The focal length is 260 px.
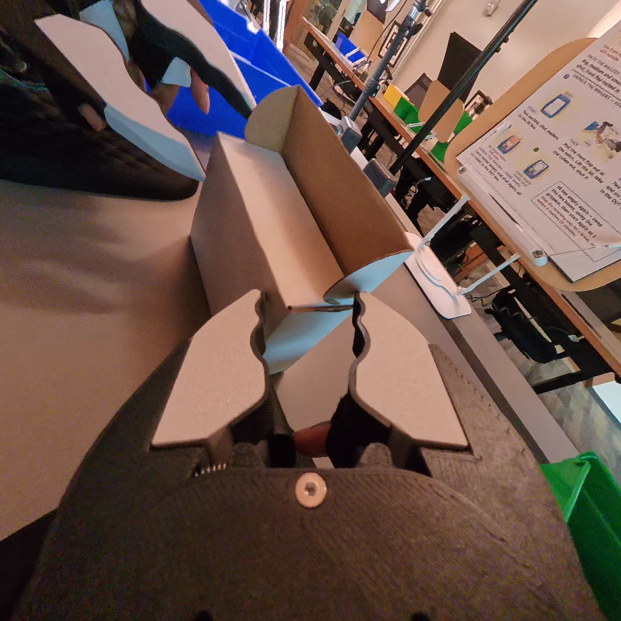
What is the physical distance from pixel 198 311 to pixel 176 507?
0.620 ft

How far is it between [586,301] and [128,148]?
8.640 feet

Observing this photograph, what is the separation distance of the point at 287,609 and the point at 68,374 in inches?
7.06

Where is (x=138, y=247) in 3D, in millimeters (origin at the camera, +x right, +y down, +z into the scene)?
(-145, -53, 220)

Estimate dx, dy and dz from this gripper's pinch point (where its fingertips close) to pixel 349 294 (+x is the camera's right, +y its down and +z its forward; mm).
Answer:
(22, -1, 2)

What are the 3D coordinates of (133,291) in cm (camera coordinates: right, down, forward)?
(-13.5, -1.4, 19.8)

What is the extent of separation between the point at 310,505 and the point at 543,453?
0.544m

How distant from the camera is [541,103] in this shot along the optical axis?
0.409 m

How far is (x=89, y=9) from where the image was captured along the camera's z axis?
0.490ft

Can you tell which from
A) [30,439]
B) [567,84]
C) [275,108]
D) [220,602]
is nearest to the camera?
[220,602]

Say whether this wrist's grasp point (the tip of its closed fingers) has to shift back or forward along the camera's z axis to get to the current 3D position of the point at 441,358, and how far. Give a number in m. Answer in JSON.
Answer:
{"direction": "back", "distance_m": 0.058}

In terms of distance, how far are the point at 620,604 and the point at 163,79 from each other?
0.582 metres

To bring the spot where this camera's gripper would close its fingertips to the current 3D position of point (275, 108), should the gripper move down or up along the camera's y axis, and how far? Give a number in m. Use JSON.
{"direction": "up", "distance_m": 0.135}

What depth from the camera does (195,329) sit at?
0.209 metres

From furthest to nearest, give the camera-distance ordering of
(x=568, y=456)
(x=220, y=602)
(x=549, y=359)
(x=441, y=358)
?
(x=549, y=359), (x=568, y=456), (x=441, y=358), (x=220, y=602)

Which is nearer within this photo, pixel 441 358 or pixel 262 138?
pixel 441 358

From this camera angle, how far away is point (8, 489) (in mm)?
119

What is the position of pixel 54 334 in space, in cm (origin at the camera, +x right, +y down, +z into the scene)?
(-15.6, 1.5, 15.8)

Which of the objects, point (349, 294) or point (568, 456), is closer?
point (349, 294)

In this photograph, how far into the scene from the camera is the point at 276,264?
14.2 cm

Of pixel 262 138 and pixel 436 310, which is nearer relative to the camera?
pixel 262 138

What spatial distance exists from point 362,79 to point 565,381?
100.45 inches

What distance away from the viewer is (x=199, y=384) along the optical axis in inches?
3.00

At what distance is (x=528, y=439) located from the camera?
0.406 metres

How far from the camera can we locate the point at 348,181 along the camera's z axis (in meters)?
0.157

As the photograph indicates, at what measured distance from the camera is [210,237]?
20.7cm

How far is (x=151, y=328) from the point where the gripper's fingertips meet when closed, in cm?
12.7
